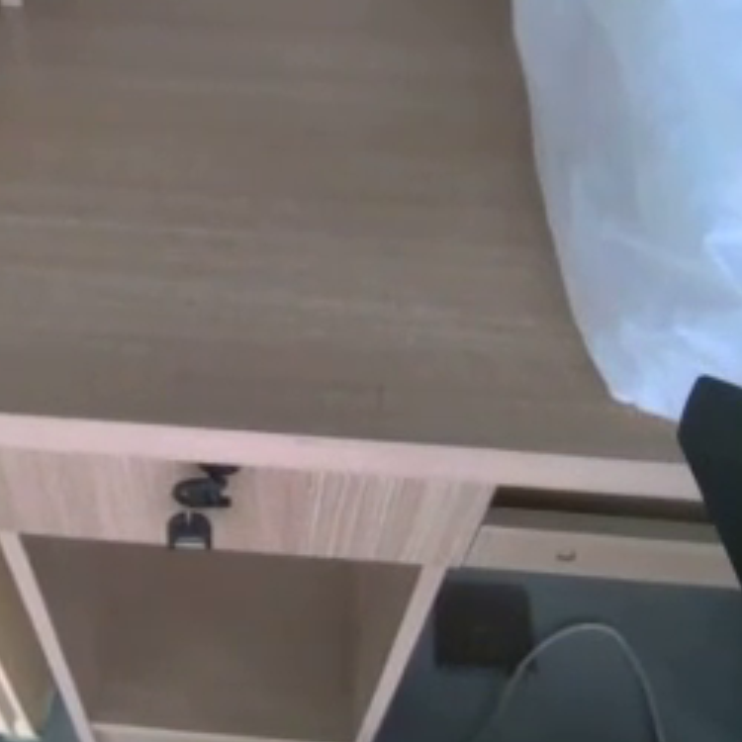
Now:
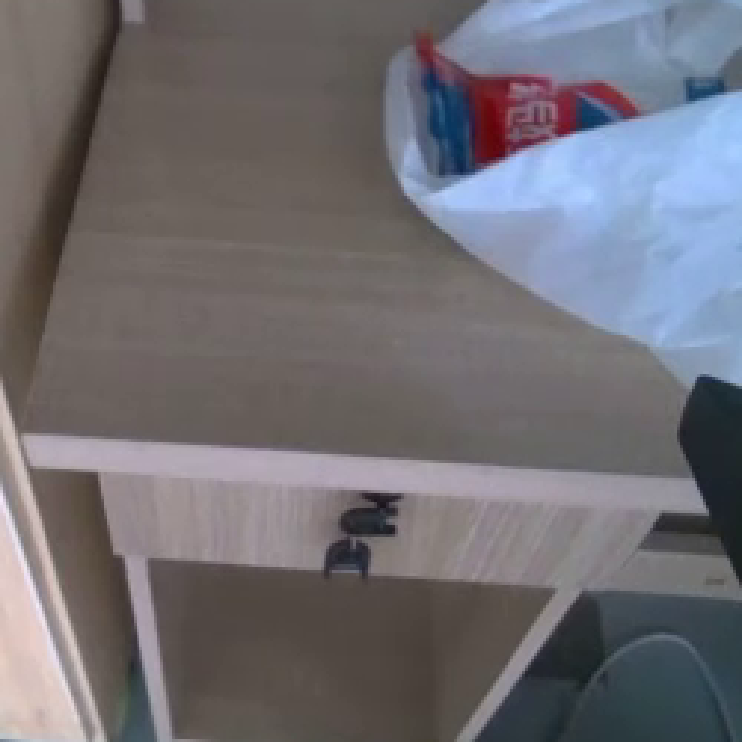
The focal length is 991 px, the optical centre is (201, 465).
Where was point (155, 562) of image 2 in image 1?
[27, 538]
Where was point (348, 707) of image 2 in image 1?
[267, 693]
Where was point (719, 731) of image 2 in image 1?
[645, 720]
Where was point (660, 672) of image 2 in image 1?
[588, 661]
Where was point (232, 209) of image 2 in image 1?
[86, 187]
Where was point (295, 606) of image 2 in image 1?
[218, 593]
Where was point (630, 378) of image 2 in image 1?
[459, 351]
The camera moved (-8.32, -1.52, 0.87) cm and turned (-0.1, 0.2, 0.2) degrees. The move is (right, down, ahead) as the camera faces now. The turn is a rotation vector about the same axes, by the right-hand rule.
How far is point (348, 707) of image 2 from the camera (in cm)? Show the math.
In image 1: (267, 693)
Lens distortion: small
With the camera's turn undone = (267, 693) rotated by (0.1, -0.2, -0.2) degrees = (264, 691)
Parallax in x = 264 − 348 = -84 px
Pixels from centre = 264 − 201 = 63 px
Depth = (focal length × move right − pixels from centre × move ahead) / parallax = (991 × (-8.32) − 63 × 0.87) / (-84) = (-8245.12 − 54.81) / (-84) = -8299.93 / (-84) = 98.8 cm
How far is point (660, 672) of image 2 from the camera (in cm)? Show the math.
In image 1: (588, 661)
Lens distortion: small
With the camera's turn undone = (588, 661) rotated by (0.1, -0.2, -0.2) degrees = (585, 658)
Parallax in x = 585 − 660 = -75 px
Pixels from centre = 585 − 201 = 384 px
Depth = (focal length × move right − pixels from centre × move ahead) / parallax = (991 × (-8.32) − 384 × 0.87) / (-75) = (-8245.12 − 334.08) / (-75) = -8579.2 / (-75) = 114.4 cm
